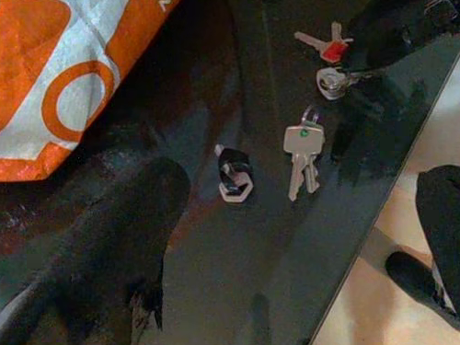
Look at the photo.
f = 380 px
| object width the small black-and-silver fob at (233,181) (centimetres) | 2.2 |
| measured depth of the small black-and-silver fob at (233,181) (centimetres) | 25.5 |
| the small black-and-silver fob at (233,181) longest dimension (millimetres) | 39 |
